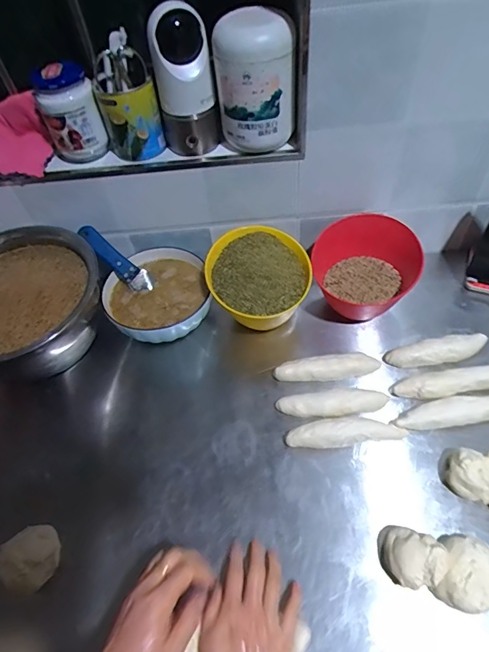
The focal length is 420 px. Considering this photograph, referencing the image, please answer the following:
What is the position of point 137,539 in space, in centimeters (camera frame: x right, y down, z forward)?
(-13.7, 27.5, 54.3)

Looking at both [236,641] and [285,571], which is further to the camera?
[285,571]

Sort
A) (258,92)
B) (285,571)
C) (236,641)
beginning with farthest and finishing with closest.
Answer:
1. (258,92)
2. (285,571)
3. (236,641)

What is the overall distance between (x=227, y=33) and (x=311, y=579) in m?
0.673

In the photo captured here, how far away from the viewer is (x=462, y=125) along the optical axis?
59.6 cm

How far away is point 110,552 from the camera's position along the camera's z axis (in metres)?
0.534

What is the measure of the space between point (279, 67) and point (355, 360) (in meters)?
0.415

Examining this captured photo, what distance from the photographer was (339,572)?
49.8 centimetres

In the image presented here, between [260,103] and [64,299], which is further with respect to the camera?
[64,299]

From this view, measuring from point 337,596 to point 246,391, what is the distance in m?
0.290

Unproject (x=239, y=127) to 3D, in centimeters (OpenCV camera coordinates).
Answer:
(-0.7, -27.8, 59.2)

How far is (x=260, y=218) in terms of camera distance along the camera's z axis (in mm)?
739

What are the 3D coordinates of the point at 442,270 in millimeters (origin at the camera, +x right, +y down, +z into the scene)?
(364, -102, 776)

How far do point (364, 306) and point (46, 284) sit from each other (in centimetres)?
52.0

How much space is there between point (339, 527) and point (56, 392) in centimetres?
49.7

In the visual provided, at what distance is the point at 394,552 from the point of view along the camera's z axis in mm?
480

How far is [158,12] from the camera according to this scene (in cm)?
53.9

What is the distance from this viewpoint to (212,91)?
600mm

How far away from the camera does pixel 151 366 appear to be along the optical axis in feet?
2.395

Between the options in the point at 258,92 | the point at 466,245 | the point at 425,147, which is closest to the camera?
the point at 258,92

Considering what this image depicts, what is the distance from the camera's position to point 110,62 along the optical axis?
615 millimetres

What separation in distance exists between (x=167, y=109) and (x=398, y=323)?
491 millimetres
